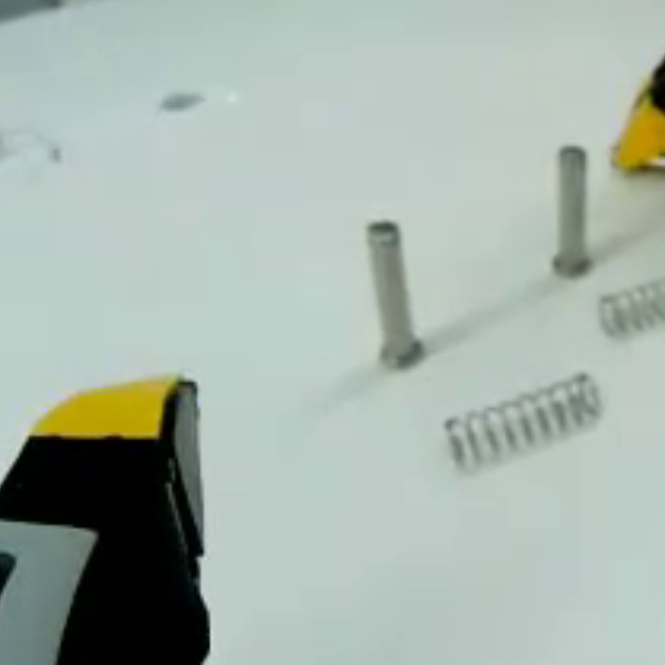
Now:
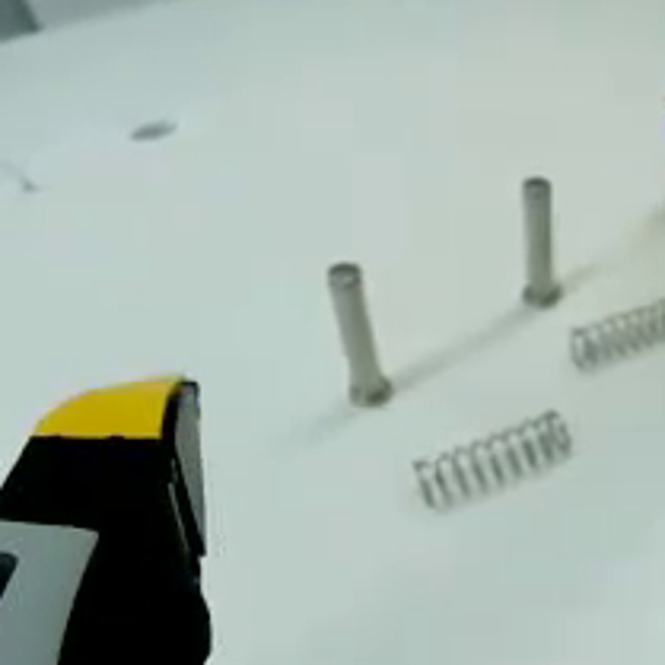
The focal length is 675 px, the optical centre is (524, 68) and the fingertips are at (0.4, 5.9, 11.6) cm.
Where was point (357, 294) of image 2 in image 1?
[395, 252]
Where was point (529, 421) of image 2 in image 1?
[561, 382]
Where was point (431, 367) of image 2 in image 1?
[462, 331]
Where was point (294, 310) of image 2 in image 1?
[322, 277]
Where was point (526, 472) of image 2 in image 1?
[556, 435]
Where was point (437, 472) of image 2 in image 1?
[468, 431]
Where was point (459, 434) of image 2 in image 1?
[490, 394]
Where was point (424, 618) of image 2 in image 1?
[450, 581]
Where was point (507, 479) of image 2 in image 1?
[537, 440]
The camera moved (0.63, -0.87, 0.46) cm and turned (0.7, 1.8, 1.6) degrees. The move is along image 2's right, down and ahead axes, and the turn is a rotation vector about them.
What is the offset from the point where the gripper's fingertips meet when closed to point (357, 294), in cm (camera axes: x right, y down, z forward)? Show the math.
Same point in image 1: (395, 252)
Lens distortion: too large to triangulate
Depth ≈ 20.7 cm
Right of the camera ≈ -5.4 cm
Down from the camera ≈ 7.4 cm
Offset = (right, down, depth) − fingertips = (-5.4, 7.4, 20.7) − (0.4, 5.9, 11.6) = (-5.8, 1.5, 9.1) cm
Would closing now pinch that exact spot? no
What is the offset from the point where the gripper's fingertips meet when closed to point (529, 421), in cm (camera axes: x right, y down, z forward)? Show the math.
Same point in image 1: (561, 382)
Lens distortion: too large to triangulate
Depth ≈ 20.2 cm
Right of the camera ≈ 0.2 cm
Down from the camera ≈ 11.7 cm
Offset = (right, down, depth) − fingertips = (0.2, 11.7, 20.2) − (0.4, 5.9, 11.6) = (-0.2, 5.8, 8.6) cm
Would closing now pinch that exact spot? no
